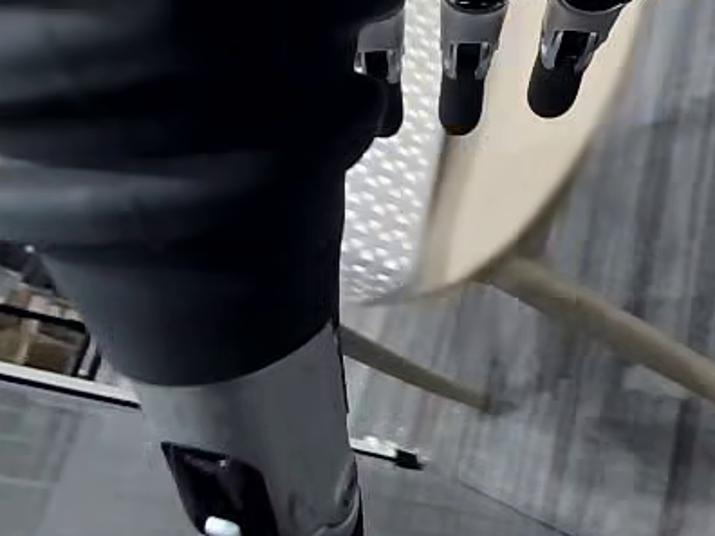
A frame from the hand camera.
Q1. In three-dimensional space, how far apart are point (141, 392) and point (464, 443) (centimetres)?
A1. Around 79.9 cm.

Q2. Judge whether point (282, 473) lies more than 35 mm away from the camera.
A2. Yes.

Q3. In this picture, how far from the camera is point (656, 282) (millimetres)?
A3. Around 635 mm.

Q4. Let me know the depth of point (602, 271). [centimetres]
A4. Around 70.7 cm.

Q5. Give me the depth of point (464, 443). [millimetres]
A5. Around 809 mm.

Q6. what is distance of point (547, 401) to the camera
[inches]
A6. Around 28.2 in.

